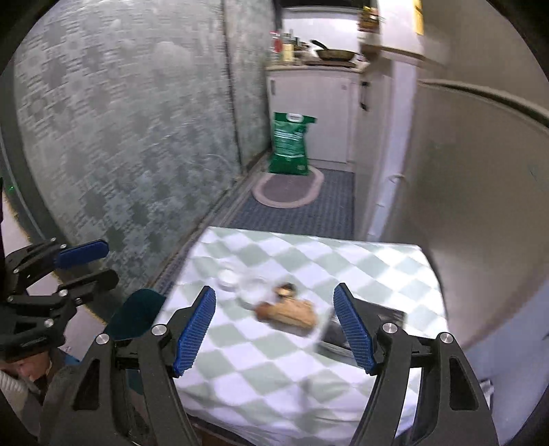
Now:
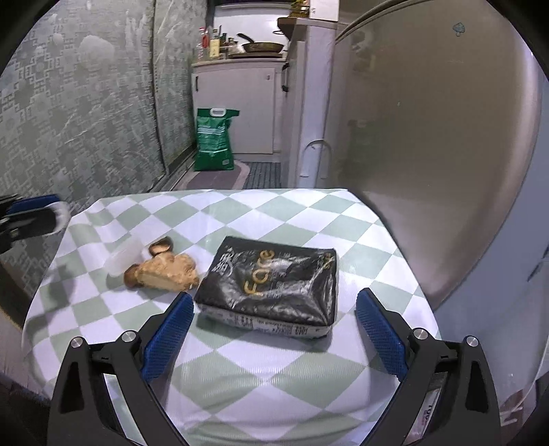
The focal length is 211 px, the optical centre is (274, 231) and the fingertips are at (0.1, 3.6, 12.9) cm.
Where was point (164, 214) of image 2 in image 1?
[281, 259]
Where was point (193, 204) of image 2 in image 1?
[306, 254]
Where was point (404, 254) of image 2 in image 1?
[447, 315]
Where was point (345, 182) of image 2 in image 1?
[418, 222]
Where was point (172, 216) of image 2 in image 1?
[289, 262]
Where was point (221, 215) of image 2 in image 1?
[327, 266]
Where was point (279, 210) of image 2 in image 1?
[370, 267]
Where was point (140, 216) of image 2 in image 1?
[259, 256]
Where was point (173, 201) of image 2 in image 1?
[287, 247]
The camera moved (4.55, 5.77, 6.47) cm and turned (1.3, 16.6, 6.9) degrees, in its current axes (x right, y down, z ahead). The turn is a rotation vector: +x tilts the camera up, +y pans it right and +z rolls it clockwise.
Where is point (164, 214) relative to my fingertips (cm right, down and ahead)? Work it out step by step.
Match in image 1: (281, 259)
Lens distortion: too large to triangulate
Estimated depth ~ 18.0 cm
Right of the camera ~ -10.4 cm
Down from the camera ~ -1.6 cm
From the fingertips = (right, down, depth) - fingertips = (-10.4, -1.6, 18.0) - (0.1, 3.6, 12.9) = (-10.5, -5.2, 5.1) cm
If I closed now, would that point be between the fingertips? no
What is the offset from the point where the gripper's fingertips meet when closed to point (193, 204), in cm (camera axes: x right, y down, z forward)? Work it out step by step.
Match in image 1: (306, 254)
Lens distortion: too large to triangulate
Estimated depth ~ 19.0 cm
Right of the camera ~ -7.7 cm
Down from the camera ~ -2.5 cm
From the fingertips = (right, down, depth) - fingertips = (-7.7, -2.5, 19.0) - (0.1, 3.6, 12.9) = (-7.8, -6.1, 6.1) cm
If I closed now, would that point be between the fingertips? no
